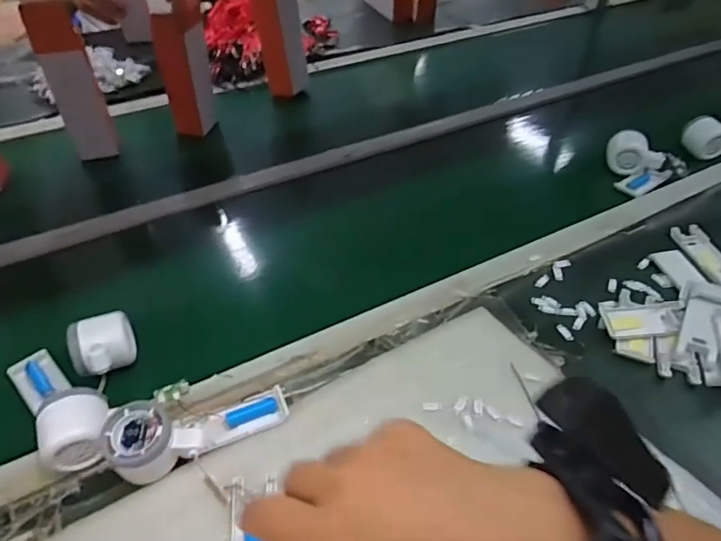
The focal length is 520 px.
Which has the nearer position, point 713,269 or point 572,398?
point 572,398

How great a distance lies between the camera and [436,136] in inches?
37.37

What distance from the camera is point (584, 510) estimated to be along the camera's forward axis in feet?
0.732

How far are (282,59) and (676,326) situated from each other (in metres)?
0.778

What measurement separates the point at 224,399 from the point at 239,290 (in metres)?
0.453

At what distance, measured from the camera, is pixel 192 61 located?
86.1cm

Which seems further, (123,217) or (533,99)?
(533,99)

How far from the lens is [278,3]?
0.928m

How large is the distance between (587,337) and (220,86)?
0.839m

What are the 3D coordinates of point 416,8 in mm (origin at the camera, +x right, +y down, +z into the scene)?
(141, -654, 1306)

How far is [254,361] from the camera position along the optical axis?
1.903 ft

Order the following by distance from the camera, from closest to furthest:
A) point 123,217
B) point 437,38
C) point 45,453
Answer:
1. point 45,453
2. point 123,217
3. point 437,38

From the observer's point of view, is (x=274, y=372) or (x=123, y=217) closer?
(x=274, y=372)

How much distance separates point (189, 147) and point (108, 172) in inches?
5.53

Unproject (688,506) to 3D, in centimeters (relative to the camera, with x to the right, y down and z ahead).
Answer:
(29.2, 21.0, 46.5)

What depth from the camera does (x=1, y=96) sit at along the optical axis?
1.047 metres

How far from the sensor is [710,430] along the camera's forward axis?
1.695 ft

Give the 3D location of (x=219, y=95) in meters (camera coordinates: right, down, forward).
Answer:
(-0.281, -0.347, 1.039)

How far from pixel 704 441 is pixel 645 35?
1.177m

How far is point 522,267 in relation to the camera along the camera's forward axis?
67.7cm

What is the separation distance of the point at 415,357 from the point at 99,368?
0.320 metres

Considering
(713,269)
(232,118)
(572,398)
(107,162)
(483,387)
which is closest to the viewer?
(572,398)

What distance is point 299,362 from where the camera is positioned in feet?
1.900
